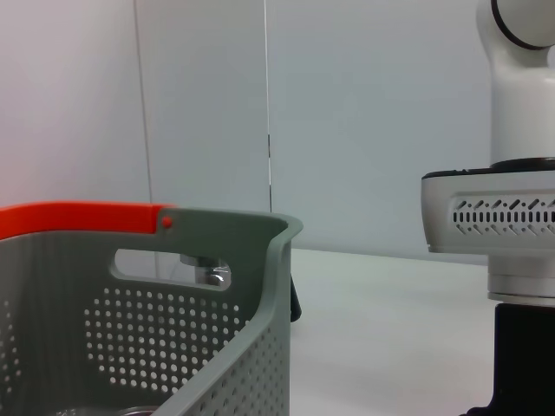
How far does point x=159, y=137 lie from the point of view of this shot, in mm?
639 mm, roughly.
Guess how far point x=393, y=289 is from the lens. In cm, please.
The camera is 75.2 cm from point x=393, y=289.
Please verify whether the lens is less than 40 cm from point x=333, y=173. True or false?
False
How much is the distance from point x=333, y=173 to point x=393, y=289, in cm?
Just about 26.2 cm.
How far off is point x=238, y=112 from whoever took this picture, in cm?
Approximately 97.8 cm.
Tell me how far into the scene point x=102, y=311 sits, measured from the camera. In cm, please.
Around 44.7 cm.
